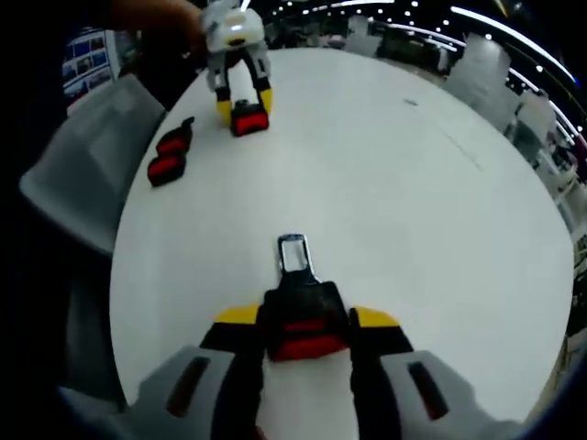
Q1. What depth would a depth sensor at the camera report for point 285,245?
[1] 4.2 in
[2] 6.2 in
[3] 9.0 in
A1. 2

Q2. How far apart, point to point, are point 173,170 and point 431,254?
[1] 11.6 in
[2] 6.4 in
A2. 1

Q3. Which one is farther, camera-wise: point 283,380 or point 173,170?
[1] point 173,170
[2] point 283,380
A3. 1

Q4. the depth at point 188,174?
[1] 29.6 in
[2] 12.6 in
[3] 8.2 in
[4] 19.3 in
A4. 3

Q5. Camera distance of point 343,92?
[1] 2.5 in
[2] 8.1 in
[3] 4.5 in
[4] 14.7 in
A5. 4

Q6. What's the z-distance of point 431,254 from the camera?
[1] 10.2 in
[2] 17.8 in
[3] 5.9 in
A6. 3

